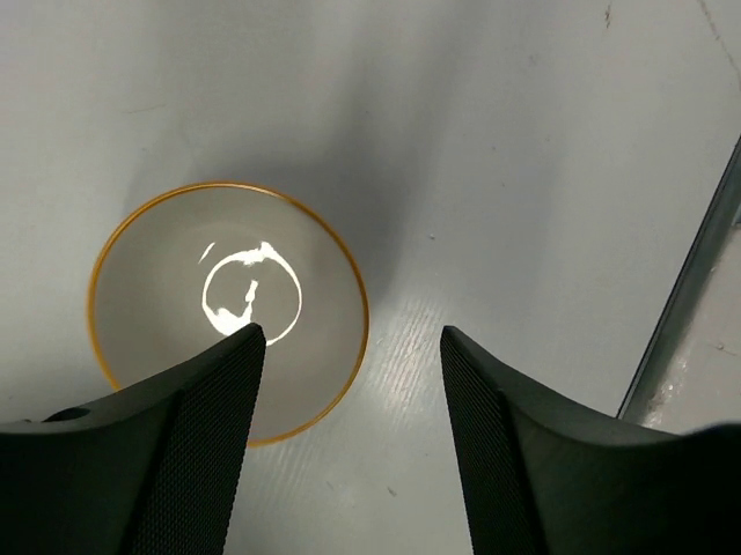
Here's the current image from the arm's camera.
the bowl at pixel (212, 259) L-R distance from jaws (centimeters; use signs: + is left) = 7
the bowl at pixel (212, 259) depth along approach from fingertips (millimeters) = 72
